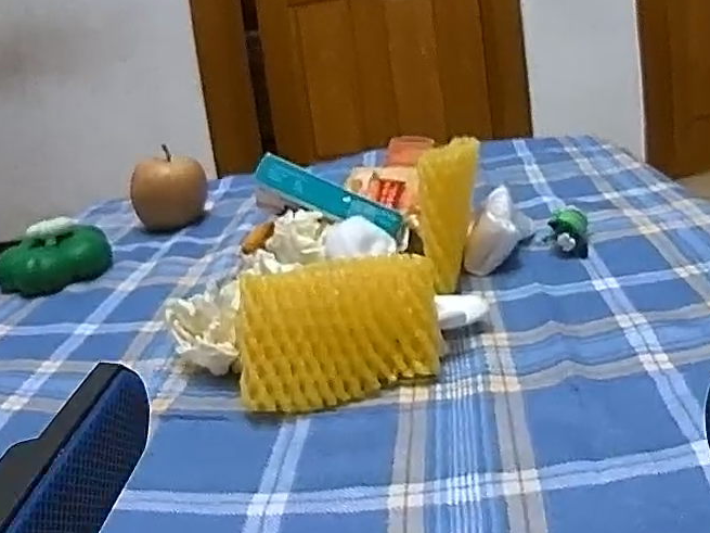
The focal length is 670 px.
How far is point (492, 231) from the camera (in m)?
0.374
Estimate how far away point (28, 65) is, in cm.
189.3
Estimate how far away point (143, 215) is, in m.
0.525
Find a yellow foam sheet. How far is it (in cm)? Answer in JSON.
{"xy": [330, 331], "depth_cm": 26.3}
